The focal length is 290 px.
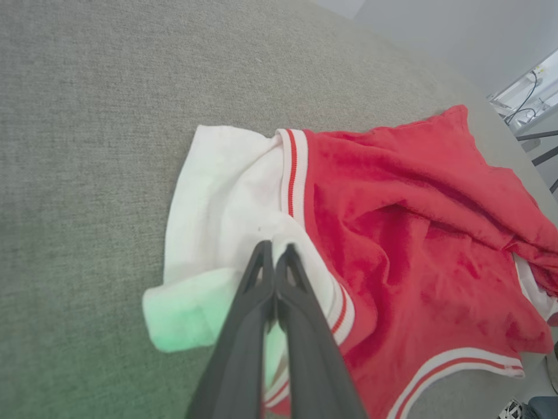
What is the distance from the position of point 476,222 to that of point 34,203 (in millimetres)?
281

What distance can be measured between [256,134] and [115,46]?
3.52 inches

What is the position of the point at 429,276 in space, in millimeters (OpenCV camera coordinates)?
(95, 42, 181)

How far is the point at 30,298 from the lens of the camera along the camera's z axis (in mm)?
97

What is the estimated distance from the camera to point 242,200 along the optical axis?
12.9 cm

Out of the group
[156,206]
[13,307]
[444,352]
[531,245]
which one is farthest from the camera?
[531,245]

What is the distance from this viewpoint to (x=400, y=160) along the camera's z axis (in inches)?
7.57

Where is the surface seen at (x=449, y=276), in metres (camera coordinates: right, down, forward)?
(0.117, 0.046, 0.197)

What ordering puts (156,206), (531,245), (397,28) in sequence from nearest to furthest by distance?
(156,206)
(531,245)
(397,28)

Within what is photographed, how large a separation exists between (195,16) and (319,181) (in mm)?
144

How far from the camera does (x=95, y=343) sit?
0.101 meters

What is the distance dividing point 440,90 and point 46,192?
1.285 feet

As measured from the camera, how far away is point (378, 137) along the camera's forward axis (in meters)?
0.204

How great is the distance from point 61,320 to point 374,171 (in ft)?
0.584

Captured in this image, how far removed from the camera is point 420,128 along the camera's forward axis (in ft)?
0.796

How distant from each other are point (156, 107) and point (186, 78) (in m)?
0.030

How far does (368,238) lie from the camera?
161 millimetres

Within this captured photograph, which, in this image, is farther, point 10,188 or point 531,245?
point 531,245

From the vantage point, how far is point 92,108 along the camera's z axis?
13.0 cm

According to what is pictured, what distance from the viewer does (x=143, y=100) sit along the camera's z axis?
0.469ft

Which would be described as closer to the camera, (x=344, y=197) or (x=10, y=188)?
(x=10, y=188)

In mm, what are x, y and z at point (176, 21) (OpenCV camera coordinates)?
(-67, -122, 180)
